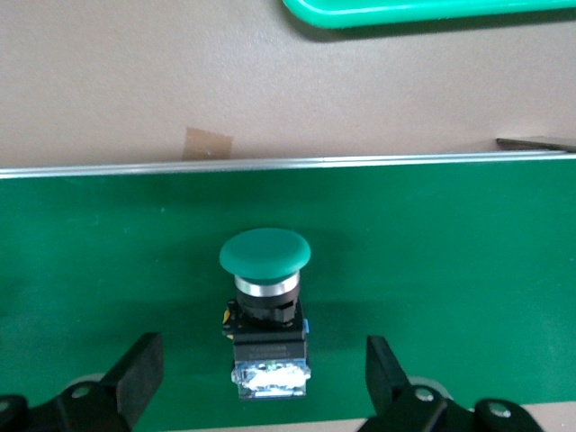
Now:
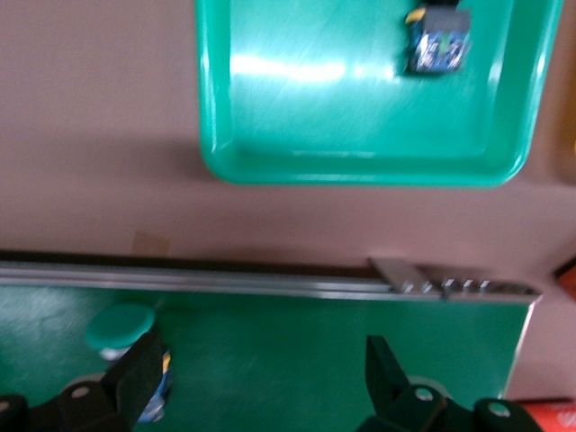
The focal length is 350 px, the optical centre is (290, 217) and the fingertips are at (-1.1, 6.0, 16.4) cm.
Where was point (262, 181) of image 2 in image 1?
[358, 23]
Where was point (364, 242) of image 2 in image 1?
[490, 118]
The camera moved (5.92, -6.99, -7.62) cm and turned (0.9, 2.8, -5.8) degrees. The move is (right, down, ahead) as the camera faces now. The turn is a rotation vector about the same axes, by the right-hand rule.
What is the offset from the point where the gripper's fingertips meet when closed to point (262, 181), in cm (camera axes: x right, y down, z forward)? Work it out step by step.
Same point in image 1: (358, 23)
Lens distortion: small
Without the rotation = (358, 23) rotated by (-0.9, -2.8, 5.8) degrees = (359, 39)
Parallax in y = 39 - 181 = -142 px
Pixels from centre = 39 - 217 = -178 px
Depth = (focal length * move down - pixels from centre * move ahead) / parallax = (350 * (-6.99) - (-178) * (-7.62)) / (-142) = (-2446.5 - 1356.36) / (-142) = -3802.86 / (-142) = 26.8 cm
Right of the camera = (x - centre x) * depth / focal length = (262 - 290) * 26.8 / 350 = -2.1 cm
Down from the camera = (y - centre y) * depth / focal length = (181 - 217) * 26.8 / 350 = -2.8 cm
From the fingertips = (right, down, depth) - fingertips = (-2.1, -2.8, 26.8) - (-1.1, 6.0, 16.4) = (-1.0, -8.8, 10.4) cm
Would closing now pinch that exact spot? no
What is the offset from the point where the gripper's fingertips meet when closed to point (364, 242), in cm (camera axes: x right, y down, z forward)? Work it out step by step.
Same point in image 1: (490, 118)
Lens distortion: small
Without the rotation = (490, 118) rotated by (-0.9, -2.8, 5.8) degrees = (476, 146)
Parallax in x = 476 - 364 = 112 px
Pixels from centre = 476 - 290 = 186 px
Depth = (focal length * move right - pixels from centre * move ahead) / parallax = (350 * 5.92 - 186 * (-7.62)) / 112 = (2072 - (-1417.32)) / 112 = 3489.32 / 112 = 31.2 cm
Right of the camera = (x - centre x) * depth / focal length = (364 - 290) * 31.2 / 350 = 6.6 cm
Down from the camera = (y - centre y) * depth / focal length = (242 - 217) * 31.2 / 350 = 2.2 cm
From the fingertips = (right, down, depth) - fingertips = (6.6, 2.2, 31.2) - (-1.1, 6.0, 16.4) = (7.7, -3.8, 14.8) cm
Would closing now pinch that exact spot? no
